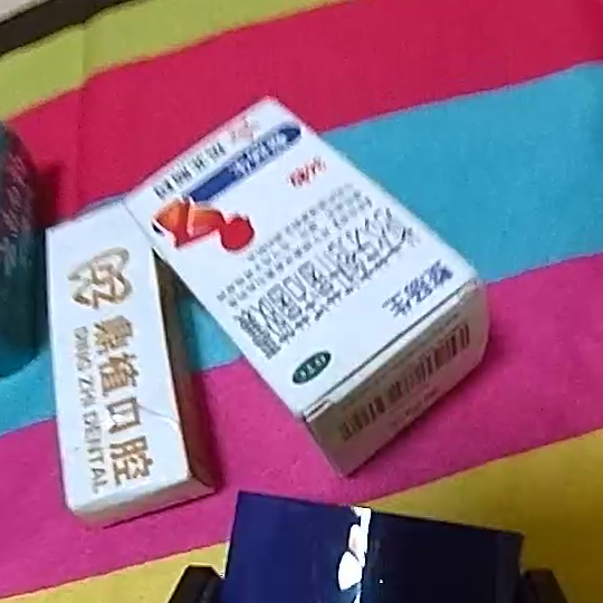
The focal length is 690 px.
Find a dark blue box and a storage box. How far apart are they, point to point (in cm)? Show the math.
Dark blue box: pixel (356, 592), depth ≈ 10.6 cm
Storage box: pixel (356, 314), depth ≈ 11.7 cm
Difference in the image plane ≈ 4.5 cm
Depth difference = 11.7 − 10.6 = 1.1 cm
Distance = √(difference in the image plane² + depth difference²) = √(4.5² + 1.1²) = 4.6 cm
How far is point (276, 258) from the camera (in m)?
0.12
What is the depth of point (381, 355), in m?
0.12
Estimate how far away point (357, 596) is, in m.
0.11
